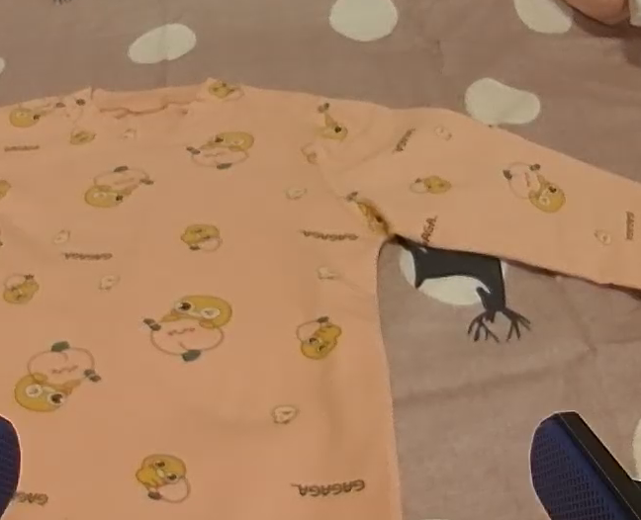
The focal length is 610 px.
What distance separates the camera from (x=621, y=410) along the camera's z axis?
291 mm

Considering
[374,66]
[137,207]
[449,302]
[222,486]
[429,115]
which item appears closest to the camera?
[222,486]

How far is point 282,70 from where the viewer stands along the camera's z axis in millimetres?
521

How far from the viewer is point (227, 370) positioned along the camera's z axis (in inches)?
12.18

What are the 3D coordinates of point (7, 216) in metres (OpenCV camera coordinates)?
(-0.219, -0.029, 0.388)

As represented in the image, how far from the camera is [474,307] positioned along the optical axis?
338mm

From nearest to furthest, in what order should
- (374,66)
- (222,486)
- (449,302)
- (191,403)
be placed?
1. (222,486)
2. (191,403)
3. (449,302)
4. (374,66)

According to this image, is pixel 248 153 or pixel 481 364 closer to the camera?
pixel 481 364

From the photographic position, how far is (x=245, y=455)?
0.910 ft

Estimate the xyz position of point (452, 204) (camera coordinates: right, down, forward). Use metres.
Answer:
(0.086, -0.036, 0.389)

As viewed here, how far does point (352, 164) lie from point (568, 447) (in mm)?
343

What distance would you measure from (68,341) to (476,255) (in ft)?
0.796

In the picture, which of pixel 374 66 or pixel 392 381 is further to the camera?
pixel 374 66

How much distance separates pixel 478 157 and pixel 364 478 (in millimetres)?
252

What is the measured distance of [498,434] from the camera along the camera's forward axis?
0.283 metres

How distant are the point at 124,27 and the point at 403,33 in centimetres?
28.1

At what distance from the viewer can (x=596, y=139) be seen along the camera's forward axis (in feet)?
1.484

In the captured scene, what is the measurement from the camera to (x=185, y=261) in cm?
36.0

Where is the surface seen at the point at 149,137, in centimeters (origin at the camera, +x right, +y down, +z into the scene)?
(-13.0, -9.4, 44.9)

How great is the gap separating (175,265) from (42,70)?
0.315 meters

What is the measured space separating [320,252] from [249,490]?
0.499 ft

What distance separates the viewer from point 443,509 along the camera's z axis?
0.843 ft

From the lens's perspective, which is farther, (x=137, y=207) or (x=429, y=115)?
(x=429, y=115)
